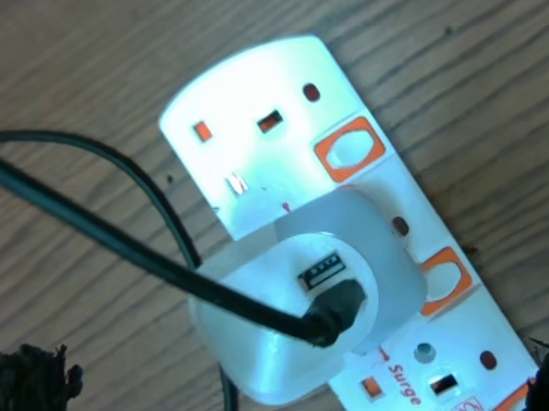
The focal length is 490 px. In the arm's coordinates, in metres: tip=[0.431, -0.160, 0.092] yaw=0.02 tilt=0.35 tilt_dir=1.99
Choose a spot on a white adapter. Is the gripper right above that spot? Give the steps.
White adapter: pixel (317, 201)
Going straight down, the gripper lands at: (310, 346)
Gap right in the image ≈ -0.003 m
Gap up in the image ≈ 0.028 m
Image right, in the arm's axes = (cos(yaw), sin(yaw)) = (cos(0.02), sin(0.02)) = (1.000, 0.020)
Image up, in the arm's axes = (-sin(yaw), cos(yaw)) = (-0.020, 1.000)
Move = gap right × image right + gap up × image up = -0.003 × (1.000, 0.020) + 0.028 × (-0.020, 1.000) = (-0.004, 0.028) m
New position = tip + move = (0.431, -0.160) + (-0.004, 0.028) = (0.427, -0.132) m
Length of the move = √((-0.004)² + 0.028²) = 0.028 m
Lined up (within 0.02 m)? 0.028 ≥ 0.02, so no
